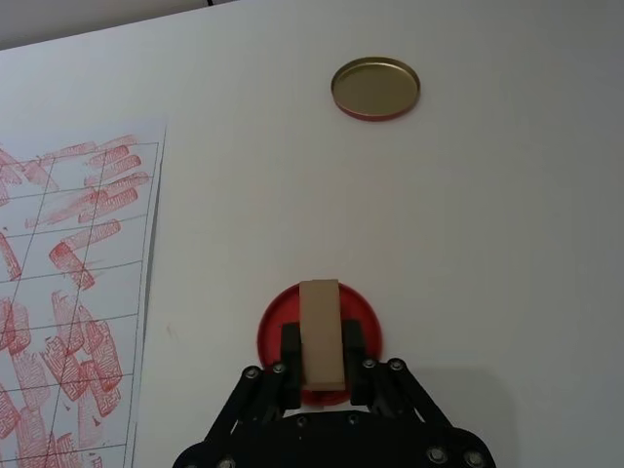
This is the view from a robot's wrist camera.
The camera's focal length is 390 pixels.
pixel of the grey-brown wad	not in frame
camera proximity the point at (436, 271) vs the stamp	the stamp
